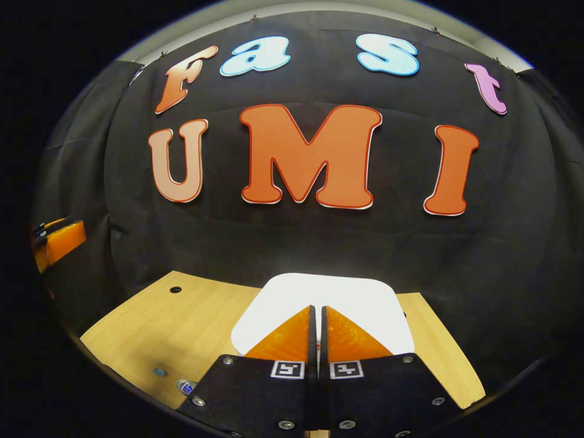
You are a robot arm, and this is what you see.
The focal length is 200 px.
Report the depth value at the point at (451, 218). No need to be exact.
~16 inches

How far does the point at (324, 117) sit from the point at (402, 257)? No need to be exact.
~19 inches

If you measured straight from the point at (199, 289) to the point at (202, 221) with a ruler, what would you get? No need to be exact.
~10 inches

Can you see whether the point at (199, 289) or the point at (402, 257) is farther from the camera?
the point at (199, 289)

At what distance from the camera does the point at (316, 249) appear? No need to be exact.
~21 inches

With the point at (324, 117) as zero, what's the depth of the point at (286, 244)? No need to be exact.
~5 inches

